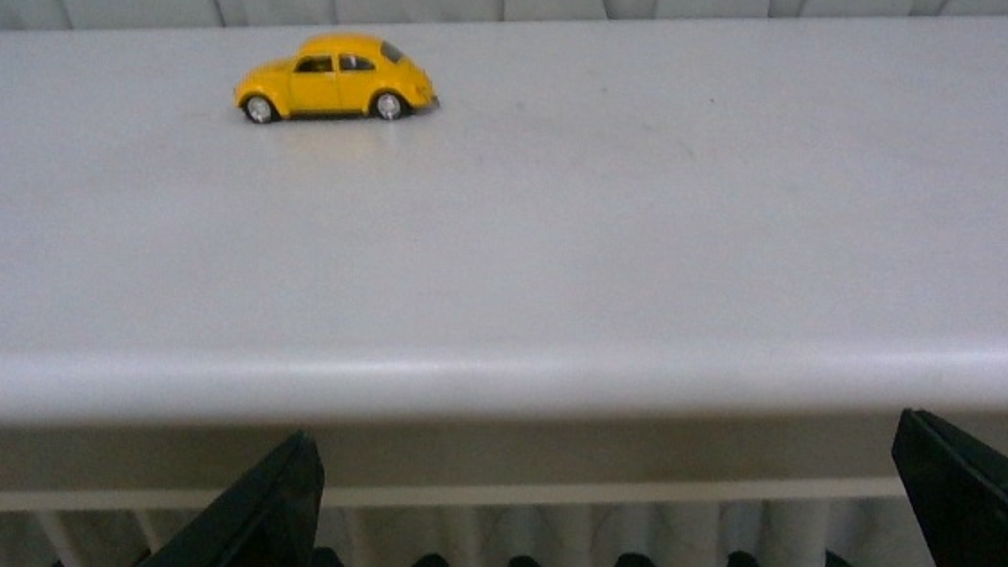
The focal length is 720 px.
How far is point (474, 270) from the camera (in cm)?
30.3
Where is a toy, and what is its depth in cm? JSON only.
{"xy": [341, 74], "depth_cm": 44.5}
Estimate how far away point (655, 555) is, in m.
0.92
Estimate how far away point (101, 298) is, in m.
0.29
